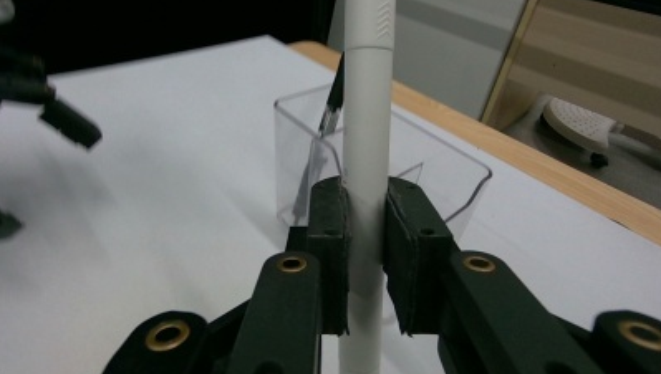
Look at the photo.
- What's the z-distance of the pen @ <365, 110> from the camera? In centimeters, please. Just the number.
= 7.9
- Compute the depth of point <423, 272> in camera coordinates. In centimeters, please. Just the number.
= 7.3
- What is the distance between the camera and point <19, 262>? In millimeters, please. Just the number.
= 240
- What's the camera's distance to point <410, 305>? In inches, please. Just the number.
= 3.0
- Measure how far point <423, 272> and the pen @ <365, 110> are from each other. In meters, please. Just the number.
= 0.037
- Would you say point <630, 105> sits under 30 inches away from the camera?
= No
